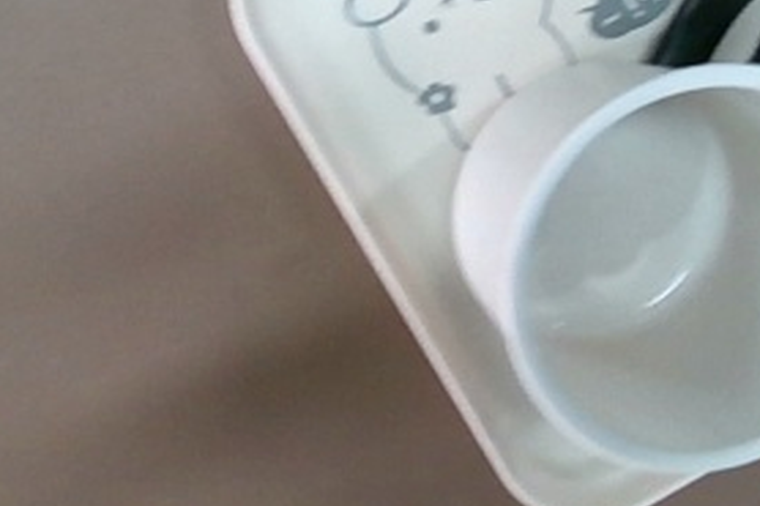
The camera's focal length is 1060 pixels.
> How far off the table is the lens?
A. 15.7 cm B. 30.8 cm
B. 30.8 cm
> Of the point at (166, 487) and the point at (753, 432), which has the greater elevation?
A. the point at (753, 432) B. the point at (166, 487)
A. the point at (753, 432)
